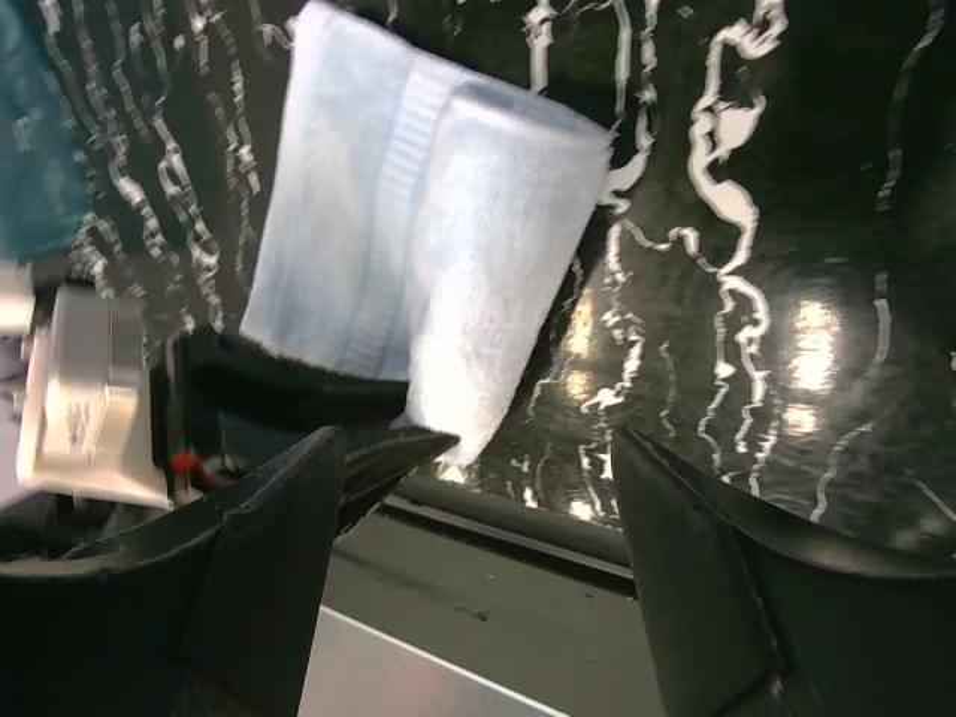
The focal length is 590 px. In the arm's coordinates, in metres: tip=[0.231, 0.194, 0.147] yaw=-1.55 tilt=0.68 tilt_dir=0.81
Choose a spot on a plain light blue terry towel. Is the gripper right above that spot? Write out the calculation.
Plain light blue terry towel: at (436, 193)
Where the gripper would land: (635, 299)
Error right in the picture ≈ -0.081 m
Error up in the picture ≈ 0.045 m
Picture right, in the arm's axes = (cos(yaw), sin(yaw)) = (cos(-1.55), sin(-1.55)) = (0.021, -1.000)
Picture up, in the arm's axes = (-sin(yaw), cos(yaw)) = (1.000, 0.021)
Move = error right × picture right + error up × picture up = -0.081 × (0.021, -1.000) + 0.045 × (1.000, 0.021) = (0.043, 0.082) m
New position = tip + move = (0.231, 0.194) + (0.043, 0.082) = (0.274, 0.276) m
Distance to move = √(0.043² + 0.082²) = 0.093 m
Lined up (within 0.02 m)? 0.093 ≥ 0.02, so no
